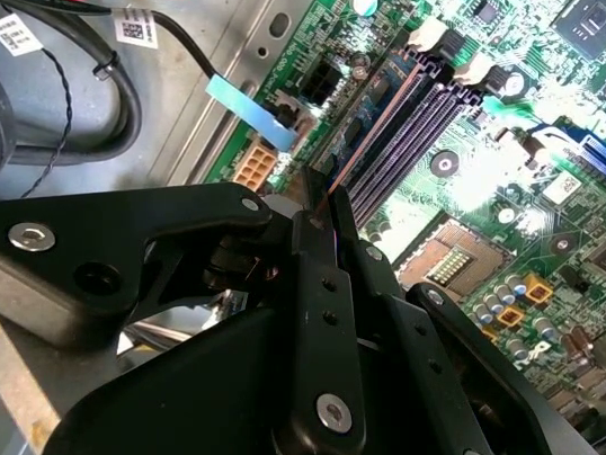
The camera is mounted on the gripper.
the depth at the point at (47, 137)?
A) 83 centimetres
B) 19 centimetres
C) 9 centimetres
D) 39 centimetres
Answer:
B
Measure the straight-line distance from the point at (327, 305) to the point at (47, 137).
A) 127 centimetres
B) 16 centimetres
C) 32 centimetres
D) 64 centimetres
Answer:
B
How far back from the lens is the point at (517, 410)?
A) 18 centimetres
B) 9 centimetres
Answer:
B
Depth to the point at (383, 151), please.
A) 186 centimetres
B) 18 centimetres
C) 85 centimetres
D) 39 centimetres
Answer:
B
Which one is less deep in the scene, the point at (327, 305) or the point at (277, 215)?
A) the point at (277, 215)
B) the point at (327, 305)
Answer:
B
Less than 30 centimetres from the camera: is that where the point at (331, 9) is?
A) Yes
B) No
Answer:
A
